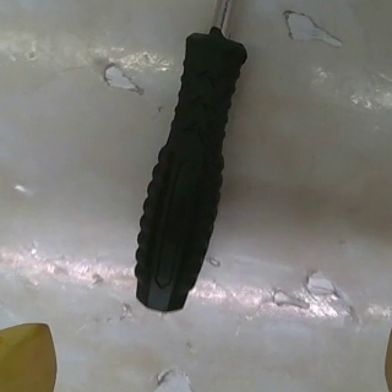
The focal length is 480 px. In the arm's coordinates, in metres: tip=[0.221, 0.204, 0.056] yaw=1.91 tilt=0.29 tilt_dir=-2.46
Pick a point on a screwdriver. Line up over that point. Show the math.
Screwdriver: at (187, 173)
Where the gripper would land: (236, 257)
Gap right in the image ≈ -0.012 m
Gap up in the image ≈ 0.027 m
Image right, in the arm's axes = (cos(yaw), sin(yaw)) = (cos(1.91), sin(1.91)) = (-0.333, 0.943)
Image up, in the arm's axes = (-sin(yaw), cos(yaw)) = (-0.943, -0.333)
Move = gap right · image right + gap up · image up = -0.012 · (-0.333, 0.943) + 0.027 · (-0.943, -0.333) = (-0.021, -0.020) m
New position = tip + move = (0.221, 0.204) + (-0.021, -0.020) = (0.200, 0.184) m
Distance to move = √((-0.021)² + (-0.020)²) = 0.029 m
Lined up already (within 0.02 m)? 0.029 ≥ 0.02, so no
